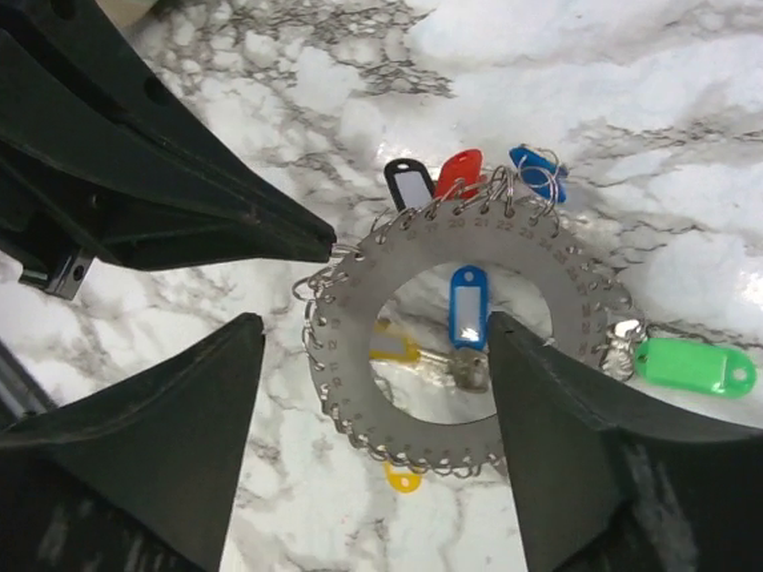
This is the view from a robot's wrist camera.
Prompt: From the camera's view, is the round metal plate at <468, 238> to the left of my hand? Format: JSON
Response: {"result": false}

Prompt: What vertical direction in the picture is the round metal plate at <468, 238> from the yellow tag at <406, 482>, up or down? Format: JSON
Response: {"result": "up"}

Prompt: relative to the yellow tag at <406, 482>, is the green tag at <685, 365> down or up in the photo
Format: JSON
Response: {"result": "up"}

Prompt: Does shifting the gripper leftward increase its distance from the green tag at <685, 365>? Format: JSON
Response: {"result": true}

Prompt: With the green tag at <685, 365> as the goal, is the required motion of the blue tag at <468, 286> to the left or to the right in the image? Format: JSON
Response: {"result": "right"}

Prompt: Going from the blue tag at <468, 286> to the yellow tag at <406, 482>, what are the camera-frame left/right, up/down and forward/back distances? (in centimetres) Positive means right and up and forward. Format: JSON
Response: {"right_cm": -3.4, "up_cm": -11.5, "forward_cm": 1.3}

